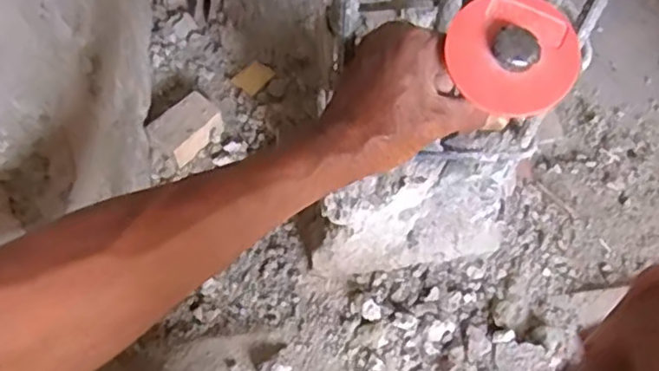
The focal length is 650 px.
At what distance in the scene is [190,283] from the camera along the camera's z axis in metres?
0.351

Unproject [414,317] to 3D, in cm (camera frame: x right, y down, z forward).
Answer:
(8.8, 13.6, 66.5)

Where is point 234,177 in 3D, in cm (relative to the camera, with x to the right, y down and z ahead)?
(-5.4, -0.5, 36.9)

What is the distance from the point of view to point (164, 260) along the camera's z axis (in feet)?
1.092

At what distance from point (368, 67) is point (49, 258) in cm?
20.9

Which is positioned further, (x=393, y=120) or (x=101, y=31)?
(x=101, y=31)

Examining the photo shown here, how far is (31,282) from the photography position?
11.69 inches

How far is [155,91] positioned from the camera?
80.5cm

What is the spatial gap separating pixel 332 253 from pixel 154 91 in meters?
0.328

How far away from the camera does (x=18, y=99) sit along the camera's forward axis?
371 mm

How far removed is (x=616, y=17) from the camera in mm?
905

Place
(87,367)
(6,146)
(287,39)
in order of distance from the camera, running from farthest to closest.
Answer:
(287,39) → (6,146) → (87,367)

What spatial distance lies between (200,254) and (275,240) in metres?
0.362

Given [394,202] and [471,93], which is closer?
[471,93]

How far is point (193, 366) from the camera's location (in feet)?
2.113

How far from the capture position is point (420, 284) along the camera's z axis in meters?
0.679

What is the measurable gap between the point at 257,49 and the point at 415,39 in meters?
0.510

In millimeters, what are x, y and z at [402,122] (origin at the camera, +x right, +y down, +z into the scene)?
(44, -38, 391)

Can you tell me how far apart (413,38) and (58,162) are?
24.6 centimetres

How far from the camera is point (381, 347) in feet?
2.147

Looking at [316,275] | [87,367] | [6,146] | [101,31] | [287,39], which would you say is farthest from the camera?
[287,39]

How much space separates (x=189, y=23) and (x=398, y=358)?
1.685ft

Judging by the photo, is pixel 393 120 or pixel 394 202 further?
pixel 394 202
